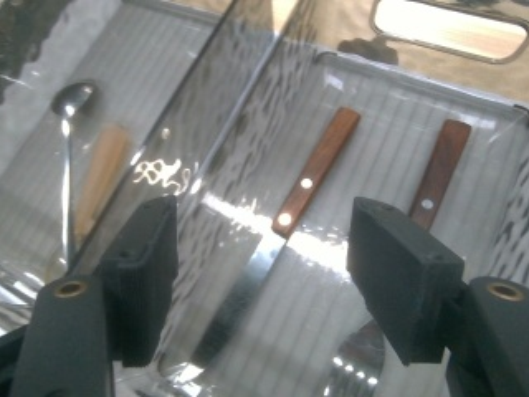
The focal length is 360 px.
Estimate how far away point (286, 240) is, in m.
0.230
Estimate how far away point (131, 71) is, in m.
0.298
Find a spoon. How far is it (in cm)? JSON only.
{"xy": [71, 101], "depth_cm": 29.2}
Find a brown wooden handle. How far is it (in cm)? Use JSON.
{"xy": [344, 121], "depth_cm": 23.6}
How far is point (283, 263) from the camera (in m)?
0.228
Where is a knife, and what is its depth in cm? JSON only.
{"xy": [245, 290], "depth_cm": 22.6}
